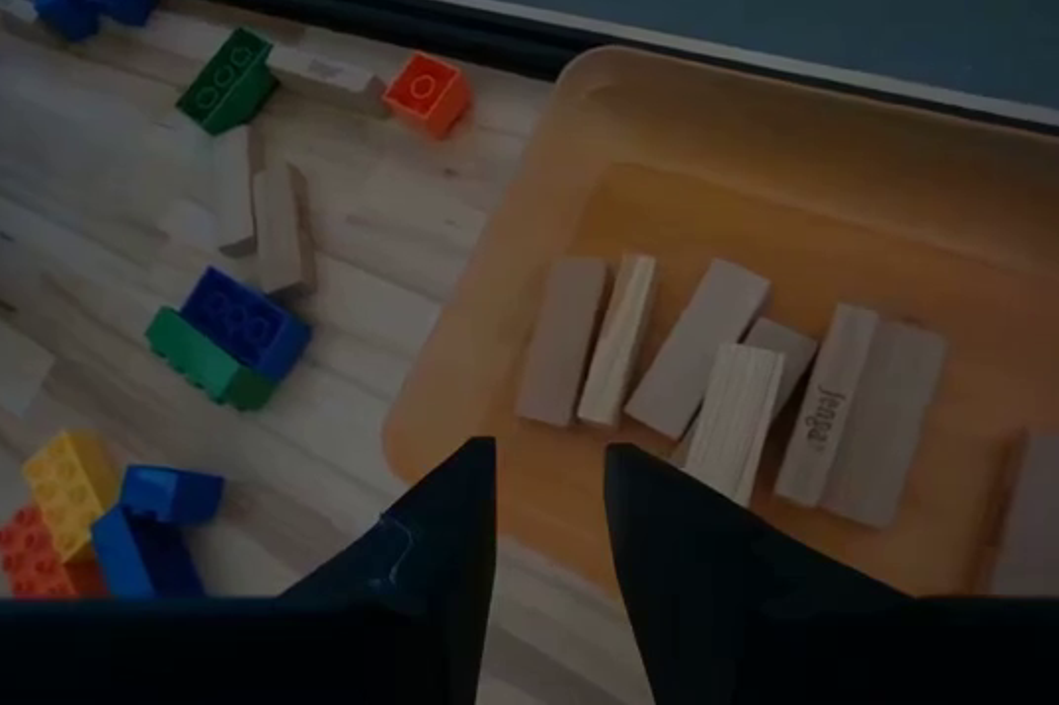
[request] If this photo were rotated 180 degrees, would the green brick at (238, 388) end up left of centre? Format: JSON
[reply] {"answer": "no"}
[request] An arrow drawn on the photo from the blue brick at (234, 313) to the tan wooden block at (558, 352) points which way horizontally, right or left? Format: JSON
[reply] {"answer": "right"}
[request] Using pixel coordinates with the origin at the top-left corner, does the blue brick at (234, 313) have a larger x value than the tan wooden block at (558, 352)? Format: JSON
[reply] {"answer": "no"}
[request] Which side of centre, left or right, is the only one the green brick at (238, 388) is present in? Format: JSON
[reply] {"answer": "left"}
